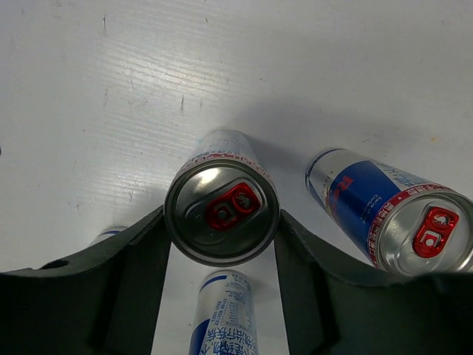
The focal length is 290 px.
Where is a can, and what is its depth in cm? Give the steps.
Position in the image: (222, 203)
Edges: (170, 233), (267, 173)
Apparent span = sqrt((267 - 170)**2 + (233 - 173)**2) = 114 px
Real span ~ 5.0 cm
Distance = focal length * real span / apparent span = 290 * 5.0 / 114 = 12.7 cm
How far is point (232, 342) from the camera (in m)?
0.199
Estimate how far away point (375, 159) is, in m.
0.258
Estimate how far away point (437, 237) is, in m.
0.132
